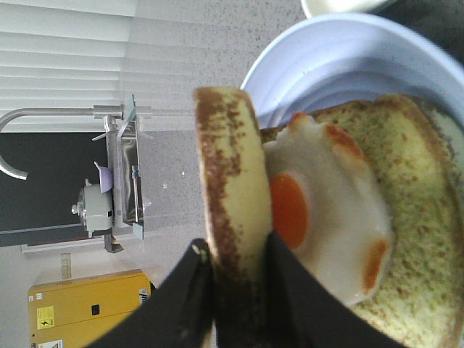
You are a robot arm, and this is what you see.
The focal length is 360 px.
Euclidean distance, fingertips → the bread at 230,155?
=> ~3.9 cm.
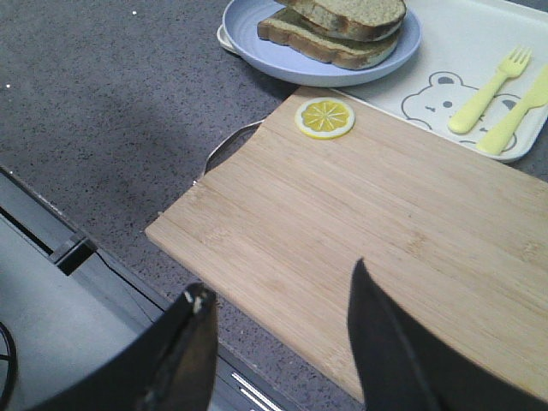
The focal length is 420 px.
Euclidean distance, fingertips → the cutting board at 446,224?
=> ~26.4 cm.
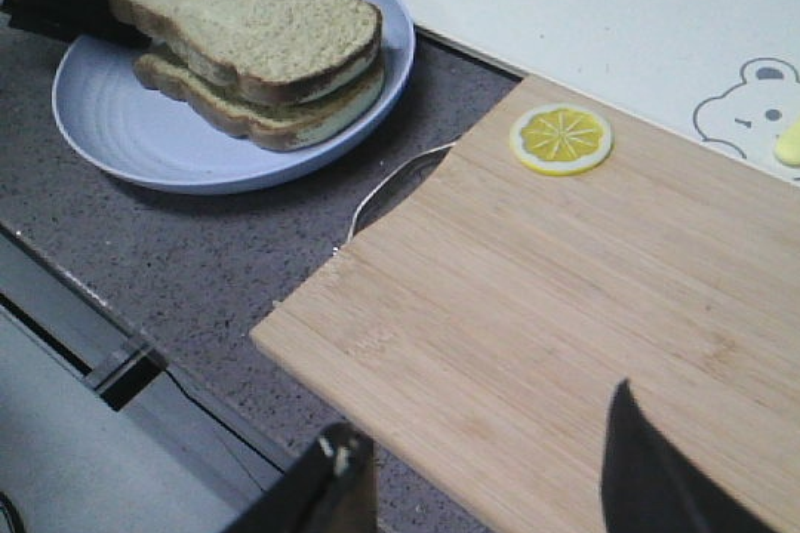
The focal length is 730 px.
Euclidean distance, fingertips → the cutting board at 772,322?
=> ~26.4 cm.
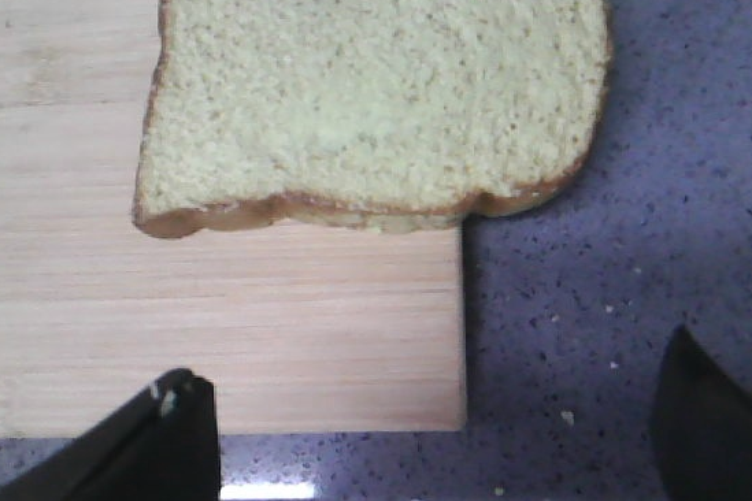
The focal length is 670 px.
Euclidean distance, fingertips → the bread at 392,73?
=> ~11.9 cm.
